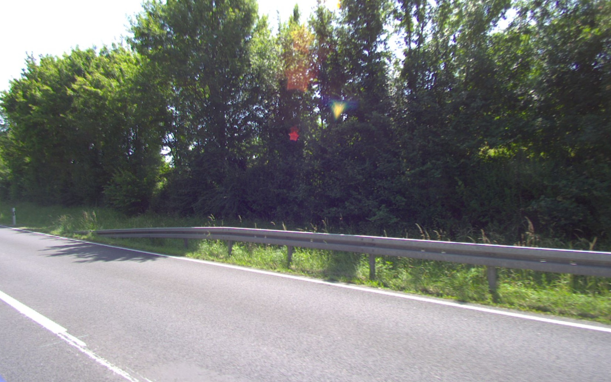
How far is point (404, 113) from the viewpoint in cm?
1109

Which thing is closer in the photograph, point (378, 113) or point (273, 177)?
point (378, 113)

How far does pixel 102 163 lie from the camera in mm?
24870

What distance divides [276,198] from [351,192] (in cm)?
344

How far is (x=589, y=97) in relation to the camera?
7795mm

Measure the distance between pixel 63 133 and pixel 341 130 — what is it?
2588 cm

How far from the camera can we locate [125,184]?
809 inches

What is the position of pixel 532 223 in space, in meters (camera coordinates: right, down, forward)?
(5.42, 0.74, 9.13)

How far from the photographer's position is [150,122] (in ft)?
71.6

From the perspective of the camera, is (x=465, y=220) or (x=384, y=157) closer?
(x=465, y=220)

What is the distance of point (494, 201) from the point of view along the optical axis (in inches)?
367

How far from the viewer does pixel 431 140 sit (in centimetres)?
1000

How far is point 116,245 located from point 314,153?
7.50m

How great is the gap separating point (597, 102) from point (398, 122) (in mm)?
4174

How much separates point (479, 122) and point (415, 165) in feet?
5.98

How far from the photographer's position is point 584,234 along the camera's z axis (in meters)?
8.50

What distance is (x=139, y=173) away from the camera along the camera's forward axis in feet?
71.2

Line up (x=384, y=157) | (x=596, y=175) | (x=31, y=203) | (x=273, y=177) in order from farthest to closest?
(x=31, y=203)
(x=273, y=177)
(x=384, y=157)
(x=596, y=175)

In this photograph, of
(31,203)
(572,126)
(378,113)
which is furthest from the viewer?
(31,203)

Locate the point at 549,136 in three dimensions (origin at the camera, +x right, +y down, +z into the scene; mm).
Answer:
(5651, -1226, 8942)

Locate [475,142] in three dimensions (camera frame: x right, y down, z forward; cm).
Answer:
(411, -114, 921)

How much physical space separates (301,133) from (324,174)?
1.67 meters

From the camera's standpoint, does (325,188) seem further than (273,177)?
No
